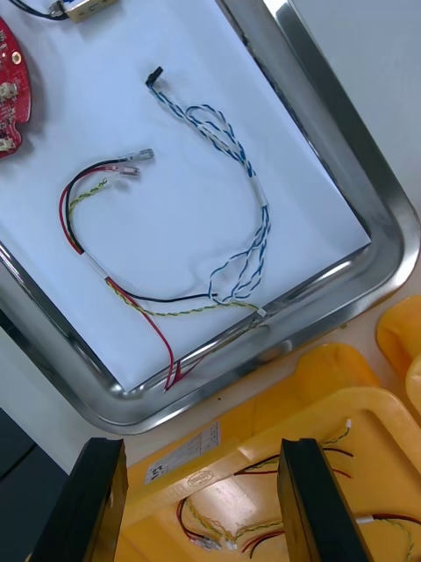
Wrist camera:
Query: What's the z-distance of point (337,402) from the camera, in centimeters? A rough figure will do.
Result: 19
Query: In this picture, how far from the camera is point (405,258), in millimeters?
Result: 192
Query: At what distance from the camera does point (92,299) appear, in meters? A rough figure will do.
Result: 0.26
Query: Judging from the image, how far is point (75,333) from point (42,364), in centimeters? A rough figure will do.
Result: 3
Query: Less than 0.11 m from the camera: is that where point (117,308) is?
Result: No.
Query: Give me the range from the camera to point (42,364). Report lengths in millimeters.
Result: 242
